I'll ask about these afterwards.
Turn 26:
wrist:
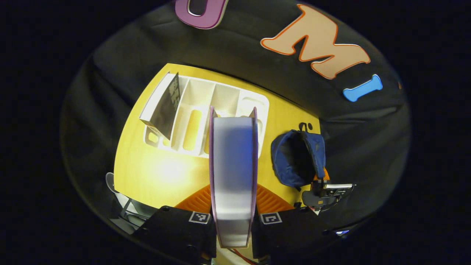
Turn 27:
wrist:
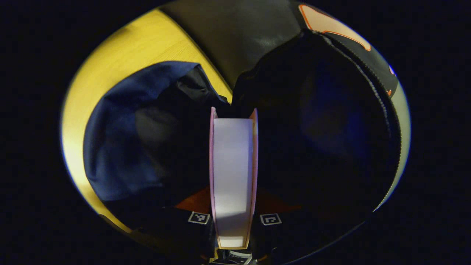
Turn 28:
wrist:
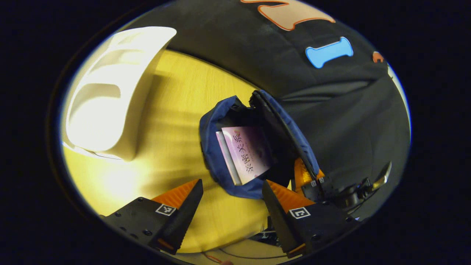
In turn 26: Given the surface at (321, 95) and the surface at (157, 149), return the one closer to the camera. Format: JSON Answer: {"answer": "surface at (157, 149)"}
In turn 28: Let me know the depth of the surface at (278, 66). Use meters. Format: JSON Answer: {"answer_m": 0.41}
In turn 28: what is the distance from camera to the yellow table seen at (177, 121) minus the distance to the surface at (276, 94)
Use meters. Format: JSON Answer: {"answer_m": -0.41}
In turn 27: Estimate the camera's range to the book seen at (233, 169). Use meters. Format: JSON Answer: {"answer_m": 0.08}
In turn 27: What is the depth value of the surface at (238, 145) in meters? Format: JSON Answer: {"answer_m": 0.08}
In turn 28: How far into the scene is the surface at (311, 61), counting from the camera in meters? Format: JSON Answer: {"answer_m": 0.34}
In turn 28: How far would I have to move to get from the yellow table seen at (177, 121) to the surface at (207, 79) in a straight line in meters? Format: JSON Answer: {"answer_m": 0.22}
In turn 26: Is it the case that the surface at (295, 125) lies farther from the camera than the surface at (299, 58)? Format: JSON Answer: {"answer": true}
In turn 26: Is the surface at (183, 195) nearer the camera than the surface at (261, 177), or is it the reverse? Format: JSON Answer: {"answer": "surface at (183, 195)"}
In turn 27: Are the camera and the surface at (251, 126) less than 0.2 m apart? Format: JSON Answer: {"answer": true}
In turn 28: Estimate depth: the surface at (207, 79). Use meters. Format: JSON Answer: {"answer_m": 0.36}
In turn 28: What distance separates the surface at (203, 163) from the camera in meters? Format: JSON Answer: {"answer_m": 0.28}
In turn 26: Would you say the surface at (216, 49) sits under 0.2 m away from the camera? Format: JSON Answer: {"answer": false}
